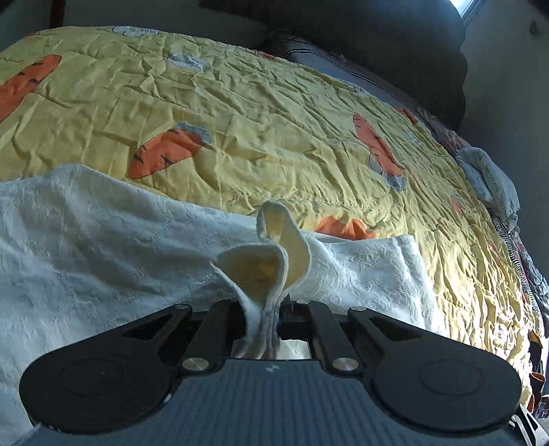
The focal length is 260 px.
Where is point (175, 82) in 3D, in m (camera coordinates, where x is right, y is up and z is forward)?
(-0.127, 0.194, 0.279)

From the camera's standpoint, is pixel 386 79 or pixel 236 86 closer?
pixel 236 86

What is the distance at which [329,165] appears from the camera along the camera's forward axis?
30.9 centimetres

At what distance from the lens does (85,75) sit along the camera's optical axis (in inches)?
8.64

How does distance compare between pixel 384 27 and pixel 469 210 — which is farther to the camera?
pixel 384 27

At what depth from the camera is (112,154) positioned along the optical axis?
0.181 m

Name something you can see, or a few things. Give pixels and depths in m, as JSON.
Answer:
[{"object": "yellow carrot-print quilt", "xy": [275, 120], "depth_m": 0.312}, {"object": "white textured pants", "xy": [103, 240], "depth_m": 0.120}]

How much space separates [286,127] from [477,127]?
7.667 feet

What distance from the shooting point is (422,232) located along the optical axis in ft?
1.079

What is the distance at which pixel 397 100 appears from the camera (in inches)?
39.81

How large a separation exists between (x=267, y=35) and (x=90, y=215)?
1220 mm

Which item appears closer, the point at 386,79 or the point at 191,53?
the point at 191,53

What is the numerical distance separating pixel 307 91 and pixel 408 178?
0.249m

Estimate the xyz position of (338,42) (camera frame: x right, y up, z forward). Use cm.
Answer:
(35.0, 99.4, 104.7)

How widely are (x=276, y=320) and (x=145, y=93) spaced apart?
288 mm

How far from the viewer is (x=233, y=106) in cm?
29.6

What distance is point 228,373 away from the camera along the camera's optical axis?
0.189ft

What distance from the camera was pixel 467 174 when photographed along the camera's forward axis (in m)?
0.801
